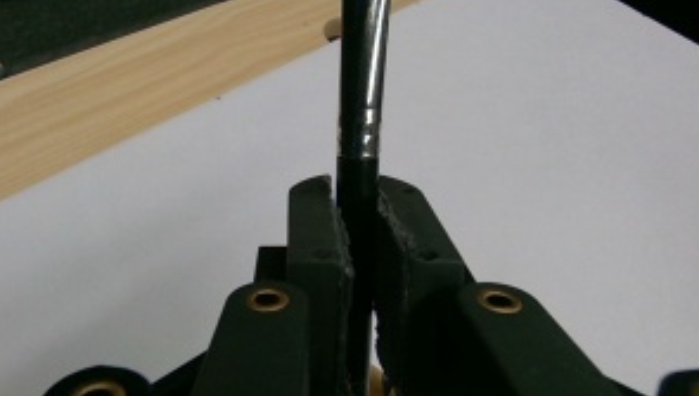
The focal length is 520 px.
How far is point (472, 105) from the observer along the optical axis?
1.134ft

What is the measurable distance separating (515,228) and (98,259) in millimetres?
210

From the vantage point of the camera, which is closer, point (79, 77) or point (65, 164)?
point (65, 164)

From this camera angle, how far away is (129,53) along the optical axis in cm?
32.6

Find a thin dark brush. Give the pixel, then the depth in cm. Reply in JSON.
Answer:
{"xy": [366, 46], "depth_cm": 9.0}

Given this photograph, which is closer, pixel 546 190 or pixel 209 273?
pixel 209 273

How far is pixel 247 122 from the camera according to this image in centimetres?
28.5

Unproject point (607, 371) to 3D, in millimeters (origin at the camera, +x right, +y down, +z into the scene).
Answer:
(117, 79, 245)

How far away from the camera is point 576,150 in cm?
34.3

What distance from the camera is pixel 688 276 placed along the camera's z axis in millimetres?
297

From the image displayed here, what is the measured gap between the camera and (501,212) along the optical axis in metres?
0.291

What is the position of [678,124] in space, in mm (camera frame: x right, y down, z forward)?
(238, -54, 392)

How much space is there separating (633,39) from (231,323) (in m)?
0.496

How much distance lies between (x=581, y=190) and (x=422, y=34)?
159 millimetres

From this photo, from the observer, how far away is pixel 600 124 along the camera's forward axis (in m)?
0.368

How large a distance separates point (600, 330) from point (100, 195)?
0.809 ft

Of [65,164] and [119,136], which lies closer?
[65,164]

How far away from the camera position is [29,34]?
1292 millimetres
